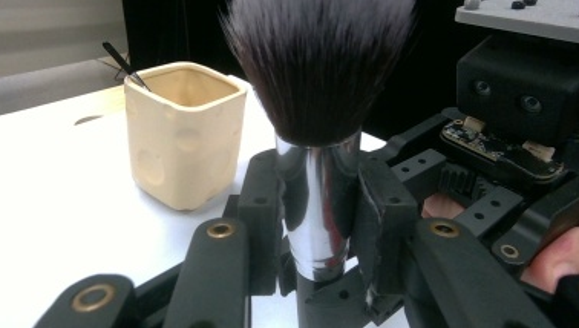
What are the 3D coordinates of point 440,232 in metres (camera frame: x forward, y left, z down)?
(0.070, -0.031, 0.014)

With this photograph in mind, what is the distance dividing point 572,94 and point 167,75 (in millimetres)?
286

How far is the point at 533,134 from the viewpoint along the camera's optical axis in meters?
0.13

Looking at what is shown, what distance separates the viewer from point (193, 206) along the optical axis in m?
0.30

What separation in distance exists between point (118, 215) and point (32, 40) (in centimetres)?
139.4

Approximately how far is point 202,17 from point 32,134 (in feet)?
3.28

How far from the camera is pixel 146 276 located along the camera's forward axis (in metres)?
0.25

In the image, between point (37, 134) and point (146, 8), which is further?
point (146, 8)

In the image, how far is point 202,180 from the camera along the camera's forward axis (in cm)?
28.8

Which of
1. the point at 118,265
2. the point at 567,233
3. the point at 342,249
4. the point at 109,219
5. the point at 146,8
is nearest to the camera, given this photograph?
the point at 342,249

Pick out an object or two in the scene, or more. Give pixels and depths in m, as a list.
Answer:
- cream square cup (183, 137): 0.252 m
- chrome ferrule (317, 203): 0.079 m

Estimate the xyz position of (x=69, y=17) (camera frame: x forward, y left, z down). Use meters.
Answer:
(1.328, 0.907, -0.604)

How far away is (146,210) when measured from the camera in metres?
0.30

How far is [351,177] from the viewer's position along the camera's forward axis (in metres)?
0.08

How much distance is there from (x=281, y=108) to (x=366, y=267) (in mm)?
44

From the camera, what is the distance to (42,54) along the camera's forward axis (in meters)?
1.30

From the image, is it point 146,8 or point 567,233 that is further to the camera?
point 146,8

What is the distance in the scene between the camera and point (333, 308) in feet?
0.31
